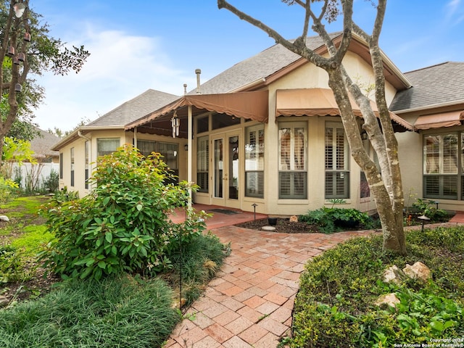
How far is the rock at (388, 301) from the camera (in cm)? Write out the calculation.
Edges: (376, 299), (399, 301)
True size: about 22.0 cm
Size in pixels = sqrt((399 - 376)^2 + (301 - 299)^2) = 23 px
Focal length: about 230 px
Distance = focal length * true size / size in pixels = 230 * 22.0 / 23 = 220.0 cm
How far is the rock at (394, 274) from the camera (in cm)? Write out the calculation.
Edges: (382, 275), (404, 275)
True size: about 24.3 cm
Size in pixels = 404 - 382 = 22 px
Distance = focal length * true size / size in pixels = 230 * 24.3 / 22 = 254.0 cm
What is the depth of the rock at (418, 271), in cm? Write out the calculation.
Edges: (402, 269), (431, 275)
True size: about 34.4 cm
Size in pixels = sqrt((431 - 402)^2 + (275 - 269)^2) = 30 px
Distance = focal length * true size / size in pixels = 230 * 34.4 / 30 = 263.7 cm
